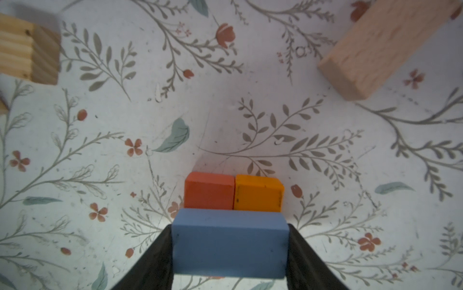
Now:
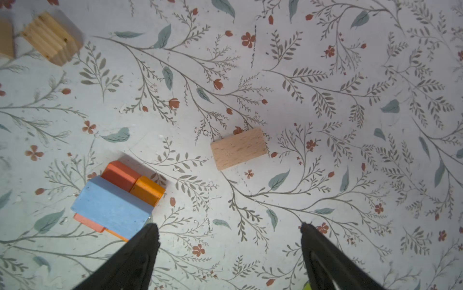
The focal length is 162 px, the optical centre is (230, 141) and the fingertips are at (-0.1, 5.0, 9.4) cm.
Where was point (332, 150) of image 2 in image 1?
out of view
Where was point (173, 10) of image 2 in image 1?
out of view
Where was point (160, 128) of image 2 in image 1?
[224, 90]
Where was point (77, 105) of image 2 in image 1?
[104, 125]
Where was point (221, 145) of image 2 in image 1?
[353, 47]
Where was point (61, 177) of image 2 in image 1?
[141, 226]
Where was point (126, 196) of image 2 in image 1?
[235, 218]
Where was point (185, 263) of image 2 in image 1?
[355, 267]
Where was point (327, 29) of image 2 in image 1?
out of view
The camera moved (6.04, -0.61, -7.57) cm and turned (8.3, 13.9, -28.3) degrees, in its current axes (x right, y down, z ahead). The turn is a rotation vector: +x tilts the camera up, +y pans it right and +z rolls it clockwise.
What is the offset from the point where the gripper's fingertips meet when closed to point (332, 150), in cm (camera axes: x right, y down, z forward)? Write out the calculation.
Match in image 1: out of view, so can't triangulate
Depth ≈ 21.3 cm
Right of the camera ≈ 13.6 cm
Down from the camera ≈ 1.2 cm
From the fingertips = (right, down, depth) - fingertips = (13.6, 1.2, 21.3) - (-0.1, 5.0, 9.4) = (13.7, -3.8, 11.9) cm
If I closed now, would that point be between the fingertips? no
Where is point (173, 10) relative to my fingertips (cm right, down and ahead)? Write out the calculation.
Match in image 1: out of view, so can't triangulate
Depth ≈ 17.5 cm
Right of the camera ≈ -6.1 cm
Down from the camera ≈ -13.2 cm
From the fingertips = (right, down, depth) - fingertips = (-6.1, -13.2, 17.5) - (-0.1, 5.0, 9.4) = (-6.0, -18.2, 8.1) cm
If I closed now, would that point be between the fingertips? no
